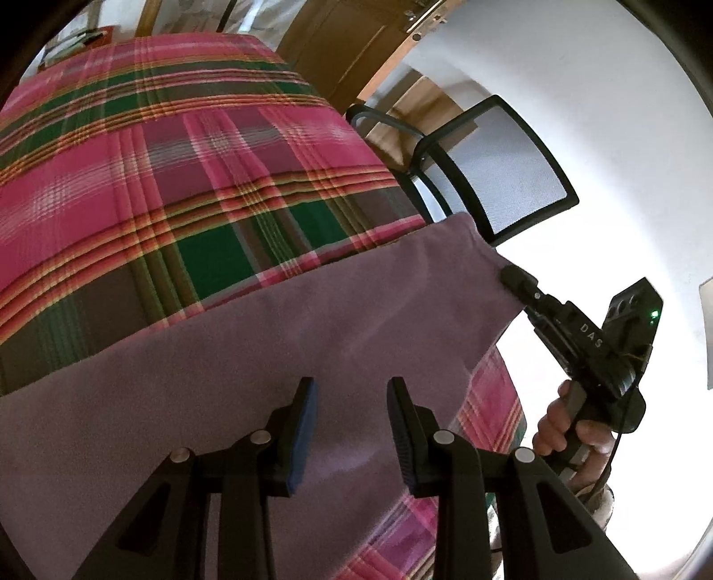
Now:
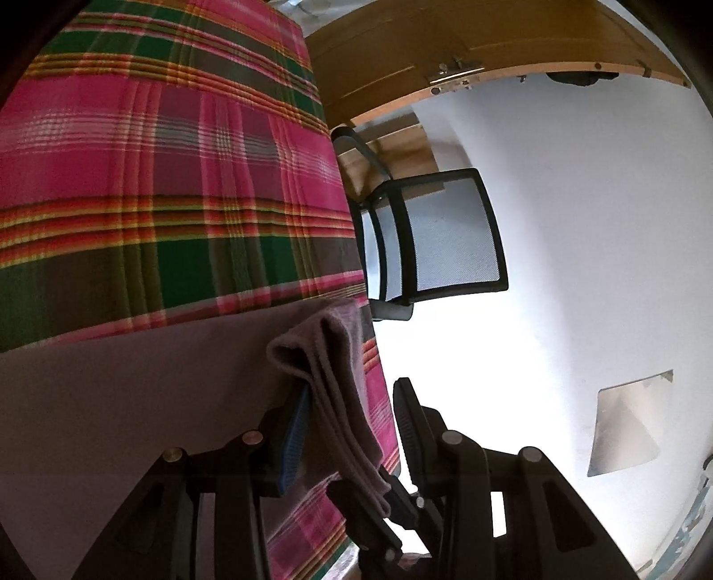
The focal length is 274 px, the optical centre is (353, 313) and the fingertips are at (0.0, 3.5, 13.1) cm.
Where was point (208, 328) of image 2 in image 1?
[248, 303]
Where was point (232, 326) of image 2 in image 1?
[281, 293]
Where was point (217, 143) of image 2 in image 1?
[214, 146]
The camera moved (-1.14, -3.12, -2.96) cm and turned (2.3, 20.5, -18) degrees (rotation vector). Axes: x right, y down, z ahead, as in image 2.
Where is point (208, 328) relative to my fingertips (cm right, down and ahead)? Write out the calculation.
Same point in image 1: (248, 303)
Lens distortion: too large to triangulate
Depth ≈ 13.4 cm
Right of the camera ≈ -7.9 cm
Down from the camera ≈ 0.8 cm
Offset = (right, down, depth) − fingertips = (-7.9, 0.8, 13.4) − (0.0, 3.5, 13.1) = (-7.9, -2.7, 0.3) cm
Would closing now pinch that exact spot? no
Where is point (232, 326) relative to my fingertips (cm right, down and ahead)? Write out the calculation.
Same point in image 1: (281, 293)
Lens distortion: too large to triangulate
Depth ≈ 14.6 cm
Right of the camera ≈ -7.0 cm
Down from the camera ≈ 0.8 cm
Offset = (right, down, depth) − fingertips = (-7.0, 0.8, 14.6) − (0.0, 3.5, 13.1) = (-7.0, -2.7, 1.5) cm
Would closing now pinch that exact spot? no
